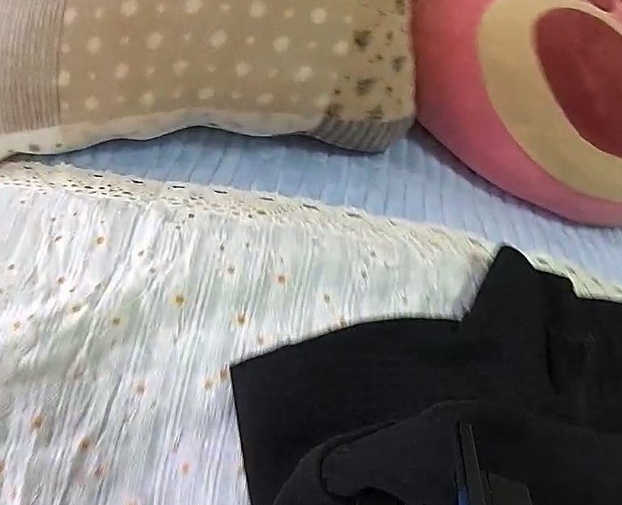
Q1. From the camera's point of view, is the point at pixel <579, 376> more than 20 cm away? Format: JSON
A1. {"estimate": true}

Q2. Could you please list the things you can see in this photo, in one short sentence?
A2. I can see a patterned pillow, a round cushion, a floral bedspread with a lace-like edge, a ribbed cloth and a dark fabric item.

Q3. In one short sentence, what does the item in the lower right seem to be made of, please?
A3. It seems to be made of soft fabric.

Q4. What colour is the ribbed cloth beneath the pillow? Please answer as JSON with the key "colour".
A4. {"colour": "light blue"}

